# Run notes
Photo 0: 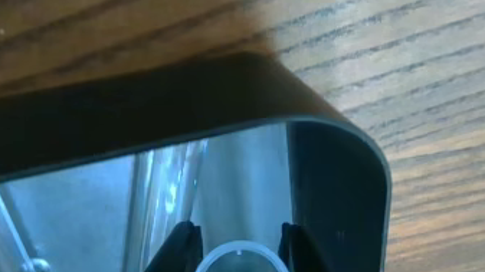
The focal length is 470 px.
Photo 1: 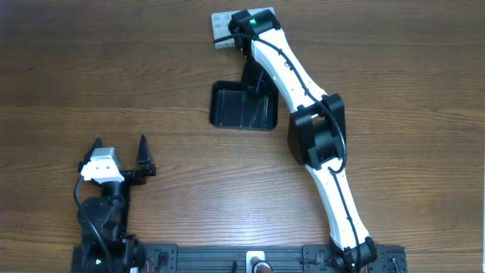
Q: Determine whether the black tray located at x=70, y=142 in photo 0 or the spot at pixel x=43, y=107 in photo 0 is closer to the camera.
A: the black tray located at x=70, y=142 in photo 0
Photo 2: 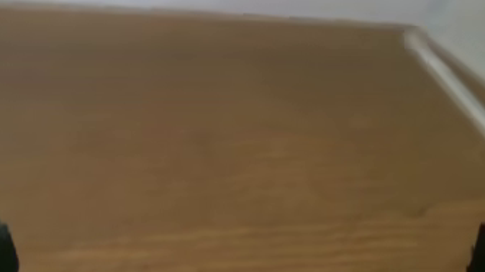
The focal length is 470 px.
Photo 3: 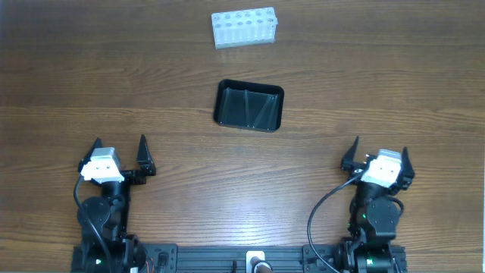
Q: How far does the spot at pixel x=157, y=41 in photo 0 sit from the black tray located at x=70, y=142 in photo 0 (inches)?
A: roughly 1.6 inches
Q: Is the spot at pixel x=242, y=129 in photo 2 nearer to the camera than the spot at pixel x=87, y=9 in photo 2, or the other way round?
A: the spot at pixel x=242, y=129 in photo 2
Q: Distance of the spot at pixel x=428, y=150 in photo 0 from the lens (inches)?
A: roughly 5.9 inches
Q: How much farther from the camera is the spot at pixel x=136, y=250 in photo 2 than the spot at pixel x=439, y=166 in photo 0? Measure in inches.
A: 5.0 inches
